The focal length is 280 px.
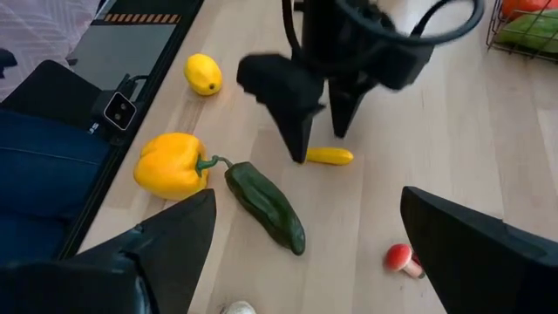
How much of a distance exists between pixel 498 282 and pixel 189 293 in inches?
3.20

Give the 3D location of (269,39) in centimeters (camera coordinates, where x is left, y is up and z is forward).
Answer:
(1.5, 20.0, 48.0)

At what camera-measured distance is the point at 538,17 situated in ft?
1.139

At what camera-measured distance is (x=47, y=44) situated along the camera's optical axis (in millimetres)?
2048

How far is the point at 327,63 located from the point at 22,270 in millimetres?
237

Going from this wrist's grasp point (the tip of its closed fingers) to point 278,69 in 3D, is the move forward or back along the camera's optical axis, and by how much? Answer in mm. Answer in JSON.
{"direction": "forward", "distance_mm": 109}

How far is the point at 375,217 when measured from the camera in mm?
304

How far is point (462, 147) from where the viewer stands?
1.071 ft

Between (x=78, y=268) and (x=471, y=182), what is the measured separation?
356 millimetres

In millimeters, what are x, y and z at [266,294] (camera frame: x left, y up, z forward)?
(12, -139, 286)

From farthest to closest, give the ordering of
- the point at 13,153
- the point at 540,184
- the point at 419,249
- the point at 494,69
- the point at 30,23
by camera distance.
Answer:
the point at 30,23 > the point at 13,153 > the point at 494,69 > the point at 540,184 > the point at 419,249

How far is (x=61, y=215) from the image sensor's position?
0.447 m

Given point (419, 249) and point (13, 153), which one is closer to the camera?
point (419, 249)

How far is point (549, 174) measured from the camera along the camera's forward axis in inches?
11.66

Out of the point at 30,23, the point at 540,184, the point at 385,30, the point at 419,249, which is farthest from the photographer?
the point at 30,23

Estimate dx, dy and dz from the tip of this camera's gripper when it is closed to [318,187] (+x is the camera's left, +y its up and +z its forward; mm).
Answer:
(-37, -16, 224)

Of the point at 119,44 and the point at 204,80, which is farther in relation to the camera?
the point at 119,44

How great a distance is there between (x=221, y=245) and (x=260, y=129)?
0.523ft

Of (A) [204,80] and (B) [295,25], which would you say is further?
(B) [295,25]

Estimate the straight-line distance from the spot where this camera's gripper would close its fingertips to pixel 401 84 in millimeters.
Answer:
169

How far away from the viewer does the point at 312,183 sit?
1.104 feet

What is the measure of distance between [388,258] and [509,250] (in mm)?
238

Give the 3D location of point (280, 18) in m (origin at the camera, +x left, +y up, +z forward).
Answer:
(-0.003, 0.248, 0.504)

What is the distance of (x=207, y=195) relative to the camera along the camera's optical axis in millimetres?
98

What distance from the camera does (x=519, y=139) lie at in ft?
1.050

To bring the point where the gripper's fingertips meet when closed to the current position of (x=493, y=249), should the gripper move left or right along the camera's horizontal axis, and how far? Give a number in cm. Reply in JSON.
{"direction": "right", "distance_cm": 3.9}

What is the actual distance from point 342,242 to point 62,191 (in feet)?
1.432
